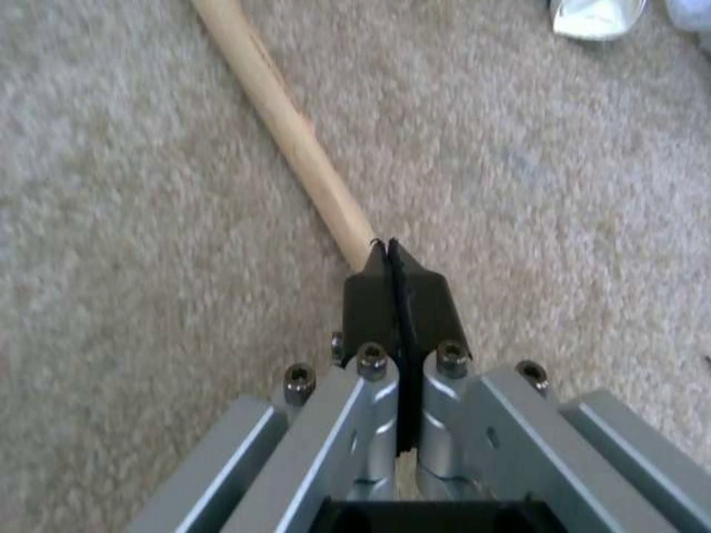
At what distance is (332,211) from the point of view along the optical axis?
0.143 m

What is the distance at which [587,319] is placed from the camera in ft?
0.568

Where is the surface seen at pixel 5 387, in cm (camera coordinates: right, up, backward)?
(-10.8, -2.9, -10.9)

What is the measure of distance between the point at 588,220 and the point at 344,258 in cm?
14.1

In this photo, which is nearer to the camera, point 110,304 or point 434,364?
point 434,364

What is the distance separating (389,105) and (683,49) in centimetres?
26.5

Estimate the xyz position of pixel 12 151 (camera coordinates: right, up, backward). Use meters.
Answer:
(-0.126, 0.031, -0.130)

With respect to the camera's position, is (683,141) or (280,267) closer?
(280,267)

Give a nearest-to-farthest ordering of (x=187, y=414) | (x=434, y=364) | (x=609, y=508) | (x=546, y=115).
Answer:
1. (x=609, y=508)
2. (x=434, y=364)
3. (x=187, y=414)
4. (x=546, y=115)

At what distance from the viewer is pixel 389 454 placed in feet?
0.307

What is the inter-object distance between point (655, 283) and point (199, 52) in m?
0.250

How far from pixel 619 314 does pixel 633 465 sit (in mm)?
141

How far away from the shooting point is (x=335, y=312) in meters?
0.144

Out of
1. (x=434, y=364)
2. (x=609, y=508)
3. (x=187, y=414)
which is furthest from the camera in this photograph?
(x=187, y=414)

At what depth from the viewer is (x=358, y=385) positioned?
8.2 centimetres

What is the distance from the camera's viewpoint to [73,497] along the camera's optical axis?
106 mm

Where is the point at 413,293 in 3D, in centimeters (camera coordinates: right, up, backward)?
(1.8, -0.7, -11.1)

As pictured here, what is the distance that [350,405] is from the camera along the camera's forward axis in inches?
3.04

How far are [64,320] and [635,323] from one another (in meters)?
0.246

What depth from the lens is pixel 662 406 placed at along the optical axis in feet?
0.548

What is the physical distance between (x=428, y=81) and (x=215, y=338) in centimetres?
14.9

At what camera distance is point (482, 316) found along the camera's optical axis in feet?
0.522

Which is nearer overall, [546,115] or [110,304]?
[110,304]
